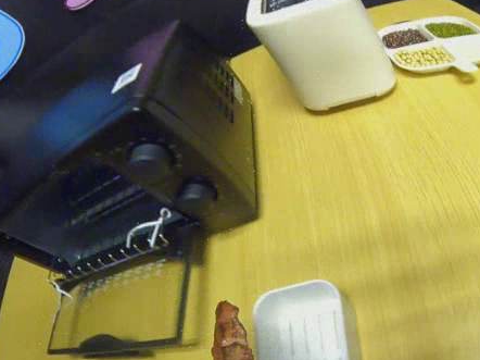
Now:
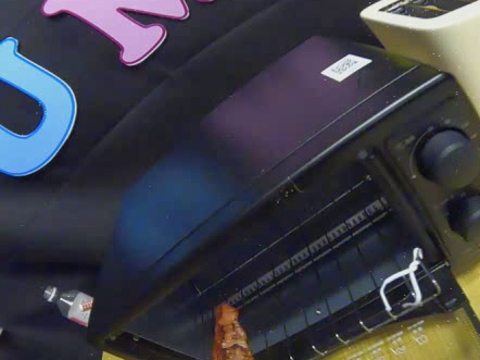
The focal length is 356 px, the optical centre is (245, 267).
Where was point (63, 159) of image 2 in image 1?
[10, 78]
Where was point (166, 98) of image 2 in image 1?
[99, 35]
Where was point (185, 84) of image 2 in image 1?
[116, 25]
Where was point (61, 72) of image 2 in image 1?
[15, 14]
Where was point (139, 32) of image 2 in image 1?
out of view
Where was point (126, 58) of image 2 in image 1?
[69, 4]
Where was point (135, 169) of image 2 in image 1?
[65, 91]
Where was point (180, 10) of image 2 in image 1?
out of view
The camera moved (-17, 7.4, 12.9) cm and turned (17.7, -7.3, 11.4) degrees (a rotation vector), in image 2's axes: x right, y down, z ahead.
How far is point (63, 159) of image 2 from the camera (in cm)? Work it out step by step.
Same point in image 1: (10, 78)
Lens distortion: too large to triangulate
Depth by eye ≈ 66.9 cm
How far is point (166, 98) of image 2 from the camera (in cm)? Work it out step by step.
Same point in image 1: (99, 35)
Lens distortion: too large to triangulate
Depth by eye ≈ 62.5 cm
